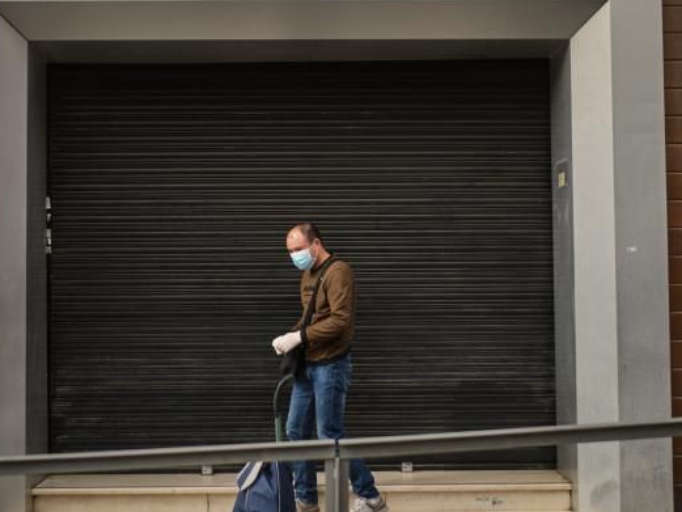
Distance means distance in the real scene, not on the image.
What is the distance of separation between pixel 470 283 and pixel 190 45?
2.63 meters

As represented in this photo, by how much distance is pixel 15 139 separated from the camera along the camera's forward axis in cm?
624

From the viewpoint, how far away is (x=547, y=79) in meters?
6.96

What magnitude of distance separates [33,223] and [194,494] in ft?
7.13

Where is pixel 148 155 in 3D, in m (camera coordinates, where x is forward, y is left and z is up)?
(6.85, 1.41, 0.74)

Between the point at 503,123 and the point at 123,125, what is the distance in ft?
9.15

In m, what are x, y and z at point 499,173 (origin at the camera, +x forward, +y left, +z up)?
(6.94, -1.16, 0.60)

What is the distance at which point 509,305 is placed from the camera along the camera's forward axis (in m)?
6.91

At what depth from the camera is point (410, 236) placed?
22.7ft

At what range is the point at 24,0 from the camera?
598cm

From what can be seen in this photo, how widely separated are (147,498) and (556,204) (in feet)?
11.3

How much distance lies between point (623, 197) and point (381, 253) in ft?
5.70

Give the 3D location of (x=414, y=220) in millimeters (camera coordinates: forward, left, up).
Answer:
(6928, -535, 259)

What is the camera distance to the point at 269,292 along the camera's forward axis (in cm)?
688

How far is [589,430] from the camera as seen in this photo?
3.62 m

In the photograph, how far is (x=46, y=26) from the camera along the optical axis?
6.24 m

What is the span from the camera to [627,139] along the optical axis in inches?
243

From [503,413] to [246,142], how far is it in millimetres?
2713
